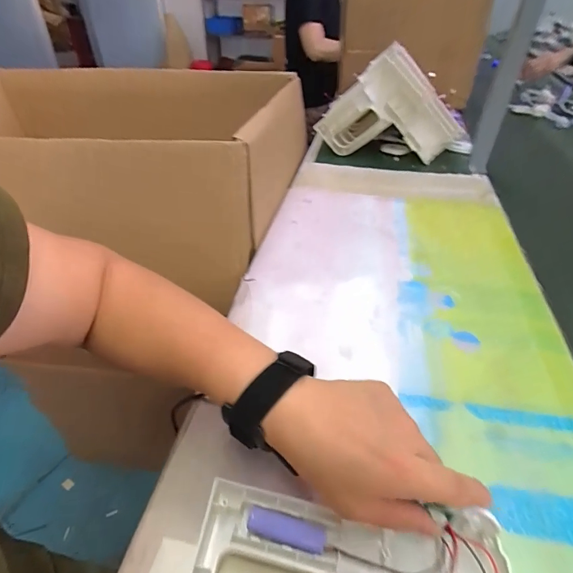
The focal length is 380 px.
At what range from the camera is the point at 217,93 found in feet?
2.497

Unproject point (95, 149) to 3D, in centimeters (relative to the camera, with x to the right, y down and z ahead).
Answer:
(-22.8, -16.4, 44.9)

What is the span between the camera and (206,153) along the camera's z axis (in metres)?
0.434

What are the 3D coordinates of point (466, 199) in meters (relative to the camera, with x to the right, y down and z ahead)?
(0.297, -0.143, 0.619)

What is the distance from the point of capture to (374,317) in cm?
42.0

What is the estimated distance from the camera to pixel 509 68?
611 millimetres

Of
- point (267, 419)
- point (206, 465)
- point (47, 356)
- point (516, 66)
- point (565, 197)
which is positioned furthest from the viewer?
point (565, 197)

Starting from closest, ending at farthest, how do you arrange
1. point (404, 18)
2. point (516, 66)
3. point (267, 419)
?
point (267, 419), point (516, 66), point (404, 18)

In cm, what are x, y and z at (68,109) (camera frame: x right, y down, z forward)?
(-51.7, -41.9, 89.2)

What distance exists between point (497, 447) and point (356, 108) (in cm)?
63.0

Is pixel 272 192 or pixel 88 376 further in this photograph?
pixel 88 376

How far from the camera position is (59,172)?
481mm

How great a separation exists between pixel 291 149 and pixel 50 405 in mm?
699

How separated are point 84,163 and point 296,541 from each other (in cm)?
46.6

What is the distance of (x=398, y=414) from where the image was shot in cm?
22.5

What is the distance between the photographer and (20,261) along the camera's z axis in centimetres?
20.6

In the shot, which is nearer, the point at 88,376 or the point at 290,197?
the point at 290,197

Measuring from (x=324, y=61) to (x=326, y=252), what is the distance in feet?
4.037

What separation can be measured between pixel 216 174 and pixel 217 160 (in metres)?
0.022

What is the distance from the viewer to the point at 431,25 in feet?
3.420

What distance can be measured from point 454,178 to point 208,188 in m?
0.455

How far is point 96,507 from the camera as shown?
0.975 meters

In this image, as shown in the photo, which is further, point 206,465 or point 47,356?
point 47,356
